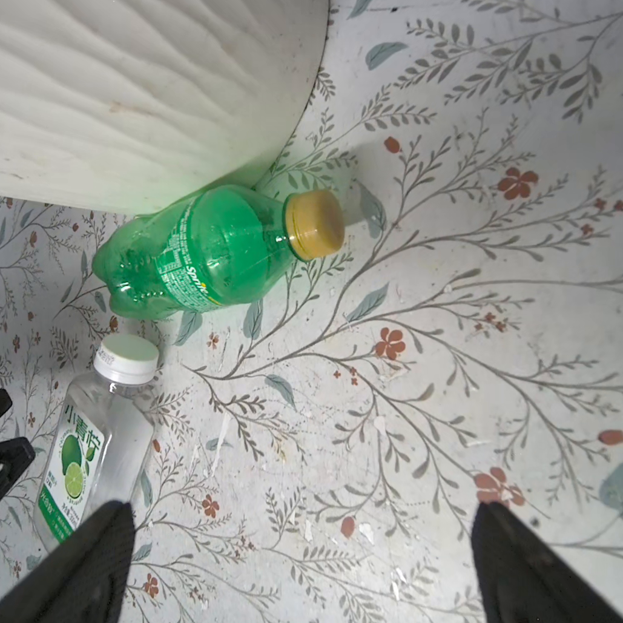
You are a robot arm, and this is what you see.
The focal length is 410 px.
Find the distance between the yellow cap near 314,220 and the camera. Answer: Its depth is about 18.5 cm.
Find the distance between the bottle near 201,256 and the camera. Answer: Its depth is about 20.2 cm.
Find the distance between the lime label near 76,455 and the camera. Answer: Its depth is about 28.4 cm.
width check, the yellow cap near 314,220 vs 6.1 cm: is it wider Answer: No.
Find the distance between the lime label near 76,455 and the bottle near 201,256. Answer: That's roughly 18.3 cm.
